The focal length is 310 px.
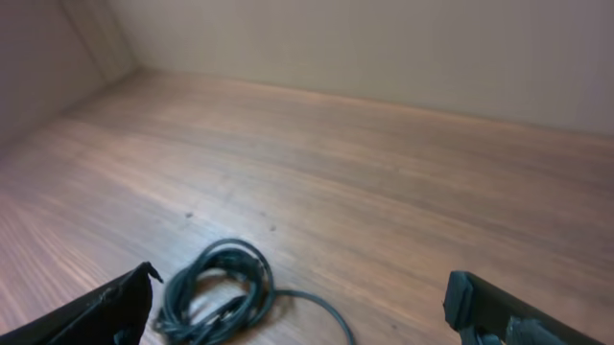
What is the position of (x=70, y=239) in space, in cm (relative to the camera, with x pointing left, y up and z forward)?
(35.8, -10.4, 47.3)

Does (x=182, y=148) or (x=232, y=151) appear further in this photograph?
(x=182, y=148)

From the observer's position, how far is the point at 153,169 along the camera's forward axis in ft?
1.878

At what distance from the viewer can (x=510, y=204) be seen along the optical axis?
396 millimetres

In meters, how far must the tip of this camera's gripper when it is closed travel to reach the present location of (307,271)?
0.289

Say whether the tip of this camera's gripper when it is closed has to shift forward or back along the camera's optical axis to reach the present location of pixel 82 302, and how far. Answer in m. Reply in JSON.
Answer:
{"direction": "back", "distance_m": 0.025}

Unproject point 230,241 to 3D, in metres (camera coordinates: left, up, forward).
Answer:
(0.099, -0.094, 0.421)

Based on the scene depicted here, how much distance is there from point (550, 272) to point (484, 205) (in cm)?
10.2

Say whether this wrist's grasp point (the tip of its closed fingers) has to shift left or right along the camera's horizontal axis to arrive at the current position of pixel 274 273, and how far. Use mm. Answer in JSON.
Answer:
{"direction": "left", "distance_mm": 35}

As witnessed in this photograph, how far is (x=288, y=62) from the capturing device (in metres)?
0.673

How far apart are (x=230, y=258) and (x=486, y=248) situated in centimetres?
30.0

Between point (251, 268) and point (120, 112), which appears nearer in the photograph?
point (251, 268)

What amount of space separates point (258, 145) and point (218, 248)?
222mm

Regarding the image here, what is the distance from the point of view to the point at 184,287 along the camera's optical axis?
364mm

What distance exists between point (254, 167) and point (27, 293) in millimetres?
354

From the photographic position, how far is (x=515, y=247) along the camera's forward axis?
0.352 meters

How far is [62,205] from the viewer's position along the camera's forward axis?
1.760ft

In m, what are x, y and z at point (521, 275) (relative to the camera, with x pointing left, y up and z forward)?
(-0.232, -0.111, 0.329)

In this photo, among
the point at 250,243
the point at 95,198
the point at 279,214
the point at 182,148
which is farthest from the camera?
the point at 182,148

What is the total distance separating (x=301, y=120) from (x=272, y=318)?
0.381 meters

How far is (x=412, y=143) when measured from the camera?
51.1cm

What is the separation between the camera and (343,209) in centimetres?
43.4

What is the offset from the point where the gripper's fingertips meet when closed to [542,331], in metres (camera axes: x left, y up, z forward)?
(-0.048, 0.003, -0.034)

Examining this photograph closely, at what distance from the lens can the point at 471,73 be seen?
0.494 metres

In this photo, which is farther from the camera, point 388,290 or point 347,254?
point 347,254

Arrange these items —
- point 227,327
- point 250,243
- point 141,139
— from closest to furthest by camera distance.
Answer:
1. point 227,327
2. point 250,243
3. point 141,139

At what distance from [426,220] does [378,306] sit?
131 millimetres
